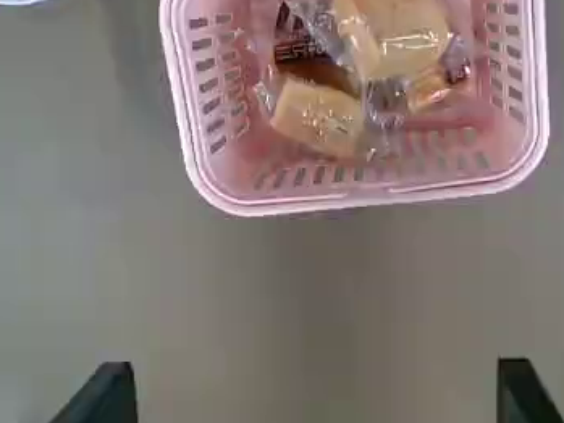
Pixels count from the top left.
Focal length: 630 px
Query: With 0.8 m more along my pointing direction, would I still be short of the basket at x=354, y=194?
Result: nope
